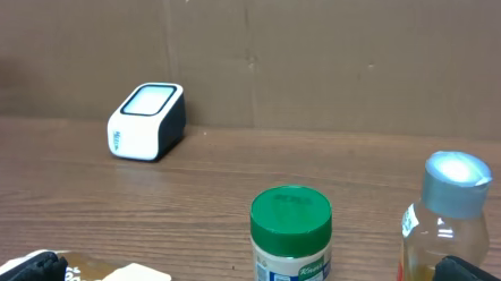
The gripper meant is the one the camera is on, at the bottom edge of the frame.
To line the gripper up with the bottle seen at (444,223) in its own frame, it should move 9.6 cm right and 4.7 cm down.
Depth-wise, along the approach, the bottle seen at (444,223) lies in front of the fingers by 8.3 cm.
